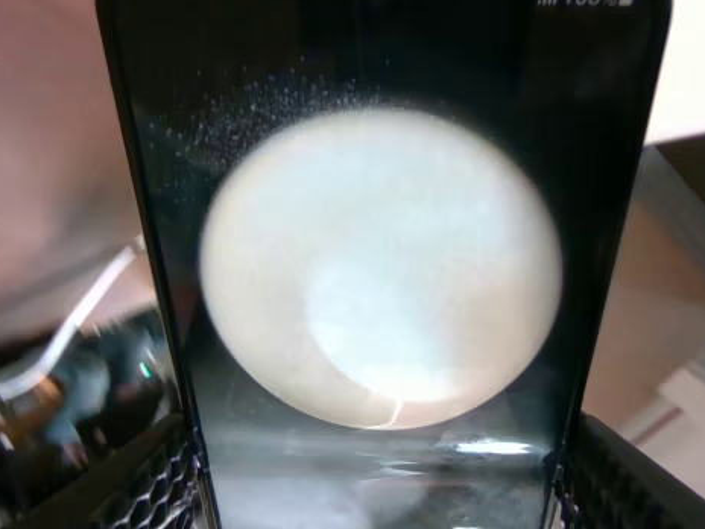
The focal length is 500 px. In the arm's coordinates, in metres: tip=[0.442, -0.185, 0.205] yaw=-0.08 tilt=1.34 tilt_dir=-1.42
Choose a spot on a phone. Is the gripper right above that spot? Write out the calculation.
Phone: at (380, 285)
Going straight down, the gripper lands at: (378, 442)
Offset right in the picture ≈ 0.024 m
Offset up in the picture ≈ 0.014 m
Picture right, in the arm's axes = (cos(yaw), sin(yaw)) = (cos(-0.08), sin(-0.08)) = (0.997, -0.080)
Picture up, in the arm's axes = (-sin(yaw), cos(yaw)) = (0.080, 0.997)
Move = offset right × picture right + offset up × picture up = 0.024 × (0.997, -0.080) + 0.014 × (0.080, 0.997) = (0.025, 0.012) m
New position = tip + move = (0.442, -0.185) + (0.025, 0.012) = (0.467, -0.173) m
Length of the move = √(0.025² + 0.012²) = 0.028 m
Lined up (within 0.02 m)? 0.028 ≥ 0.02, so no
